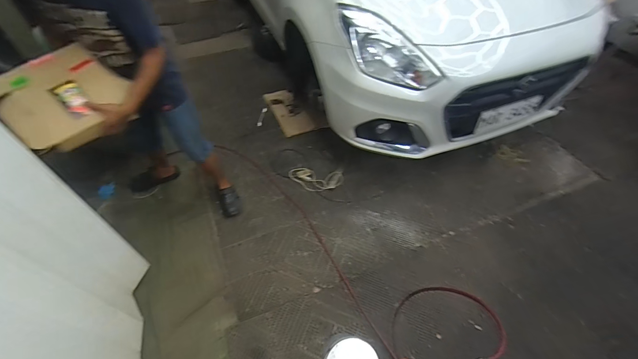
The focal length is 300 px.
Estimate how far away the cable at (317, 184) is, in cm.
195.4
